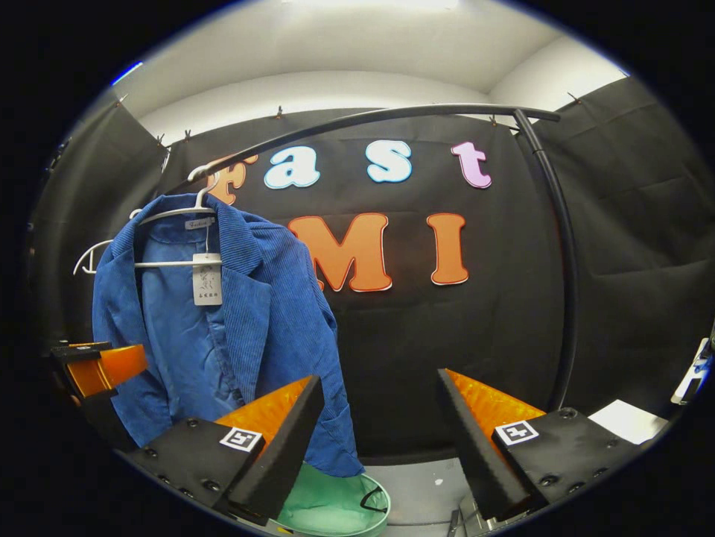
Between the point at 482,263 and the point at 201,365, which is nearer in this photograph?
the point at 201,365

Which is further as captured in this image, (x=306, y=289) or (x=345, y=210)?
(x=345, y=210)

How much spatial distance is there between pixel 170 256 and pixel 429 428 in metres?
1.187

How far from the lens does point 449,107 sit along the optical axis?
217mm

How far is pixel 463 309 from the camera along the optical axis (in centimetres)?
83.6

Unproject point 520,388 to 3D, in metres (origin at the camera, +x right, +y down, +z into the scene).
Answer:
(0.756, 0.638, 0.777)

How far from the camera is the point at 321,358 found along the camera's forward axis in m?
0.383

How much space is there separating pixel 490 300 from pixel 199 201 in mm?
982

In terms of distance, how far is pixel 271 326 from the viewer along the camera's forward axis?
375mm

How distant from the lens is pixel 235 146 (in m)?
0.903

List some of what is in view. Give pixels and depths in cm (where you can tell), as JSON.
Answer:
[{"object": "pale green hamper", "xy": [334, 507]}, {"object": "white sheet", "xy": [628, 421]}, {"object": "blue corduroy jacket", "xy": [223, 335]}, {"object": "black curved rail", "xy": [372, 119], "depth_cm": 25.0}, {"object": "white hanger", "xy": [200, 200]}]

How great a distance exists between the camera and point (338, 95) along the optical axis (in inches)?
39.72

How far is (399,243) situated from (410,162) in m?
0.408

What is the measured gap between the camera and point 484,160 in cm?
87.0

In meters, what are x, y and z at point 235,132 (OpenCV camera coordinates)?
(-0.642, -0.793, 0.910)

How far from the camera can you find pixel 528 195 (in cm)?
83.7

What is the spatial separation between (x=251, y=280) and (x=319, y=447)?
415 mm
